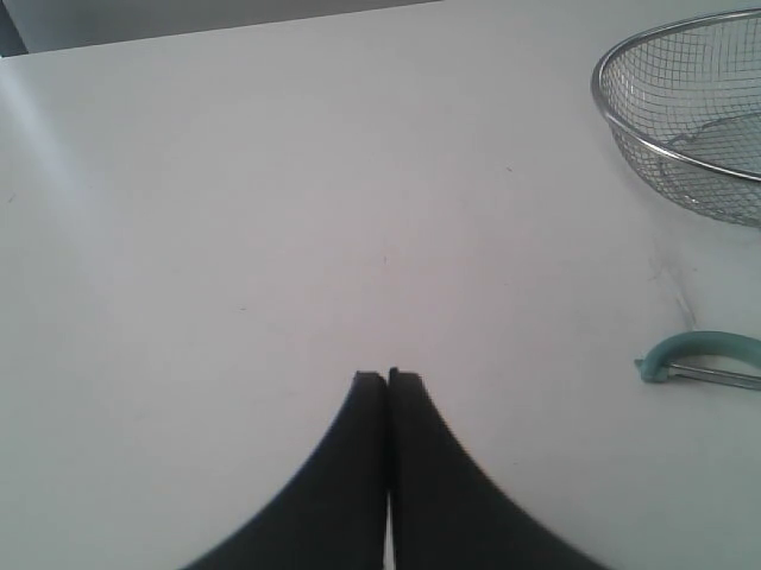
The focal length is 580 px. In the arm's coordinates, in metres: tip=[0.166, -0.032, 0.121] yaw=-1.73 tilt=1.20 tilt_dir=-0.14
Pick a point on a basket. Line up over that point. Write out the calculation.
Basket: at (678, 88)
Spot straight below the gripper: below the image
Offset right in the image: about 0.209 m
Offset up in the image: about 0.327 m
Image right, in the arm's axes = (cos(yaw), sin(yaw)) = (cos(-1.73), sin(-1.73)) = (-0.159, -0.987)
Image up, in the arm's axes = (-sin(yaw), cos(yaw)) = (0.987, -0.159)
Move = offset right * image right + offset up * image up = 0.209 * (-0.159, -0.987) + 0.327 * (0.987, -0.159) = (0.290, -0.258) m
Goal = tip + move = (0.166, -0.032) + (0.290, -0.258) = (0.456, -0.290) m
Distance to move = sqrt(0.290^2 + (-0.258)^2) = 0.388 m
Already lined up (within 0.02 m)? 0.388 >= 0.02, so no
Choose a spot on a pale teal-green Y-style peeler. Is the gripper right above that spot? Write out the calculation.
Pale teal-green Y-style peeler: at (659, 367)
Spot straight below the gripper: below the image
Offset right in the image: about 0.119 m
Offset up in the image: about 0.097 m
Image right, in the arm's axes = (cos(yaw), sin(yaw)) = (cos(-1.73), sin(-1.73)) = (-0.159, -0.987)
Image up, in the arm's axes = (-sin(yaw), cos(yaw)) = (0.987, -0.159)
Move = offset right * image right + offset up * image up = 0.119 * (-0.159, -0.987) + 0.097 * (0.987, -0.159) = (0.077, -0.133) m
Goal = tip + move = (0.166, -0.032) + (0.077, -0.133) = (0.243, -0.165) m
Distance to move = sqrt(0.077^2 + (-0.133)^2) = 0.154 m
Lined up (within 0.02 m)? 0.154 >= 0.02, so no
